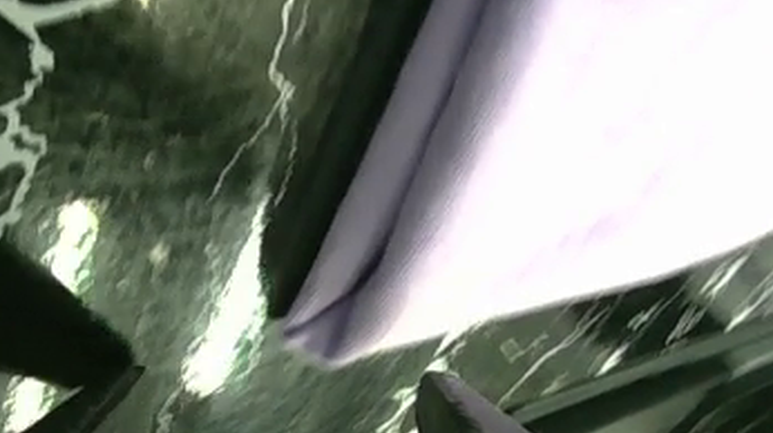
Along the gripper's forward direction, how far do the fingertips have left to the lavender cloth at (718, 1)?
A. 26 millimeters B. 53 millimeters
B
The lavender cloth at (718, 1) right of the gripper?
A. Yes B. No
A
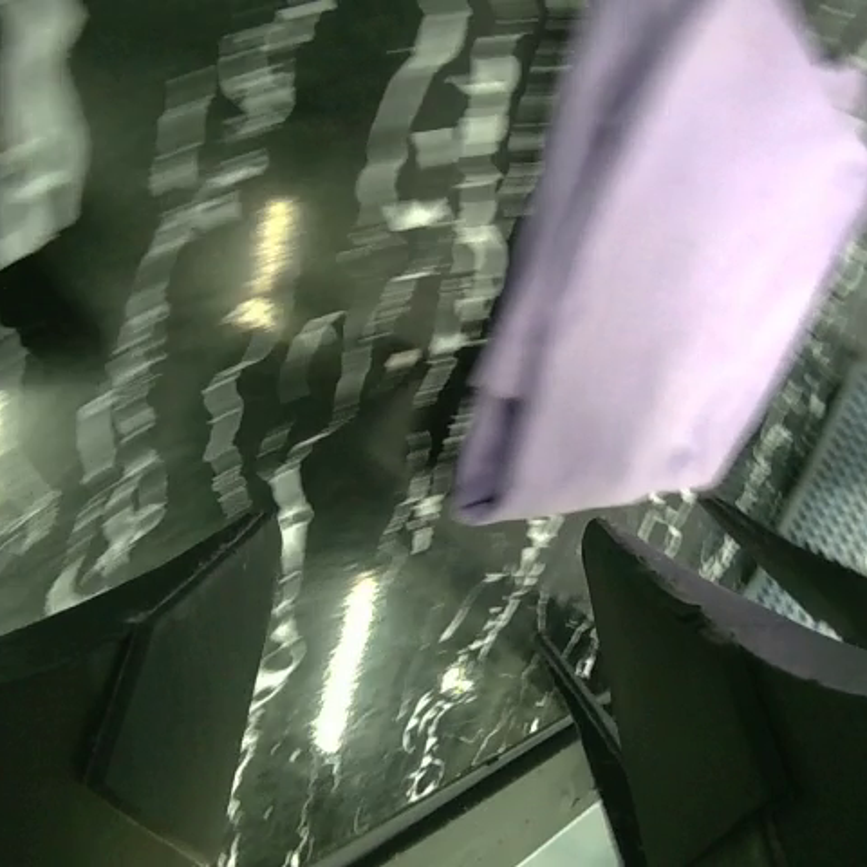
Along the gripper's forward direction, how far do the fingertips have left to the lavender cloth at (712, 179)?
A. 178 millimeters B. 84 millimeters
A
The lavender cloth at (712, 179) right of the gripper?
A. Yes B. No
A
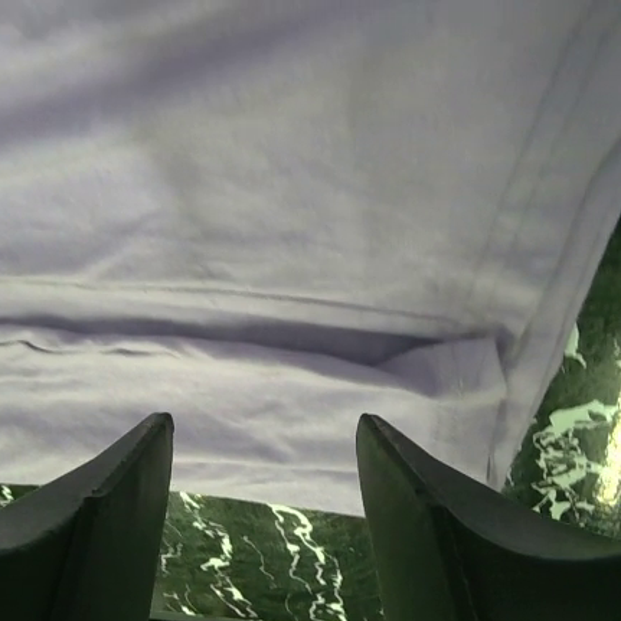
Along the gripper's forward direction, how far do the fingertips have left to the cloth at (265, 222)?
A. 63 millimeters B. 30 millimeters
A
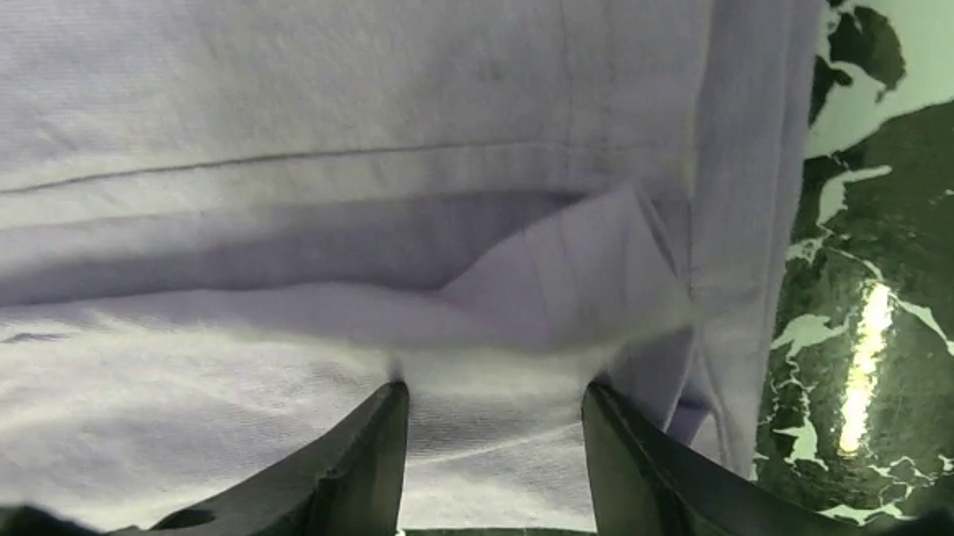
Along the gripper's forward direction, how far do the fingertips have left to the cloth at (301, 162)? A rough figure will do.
12 millimeters
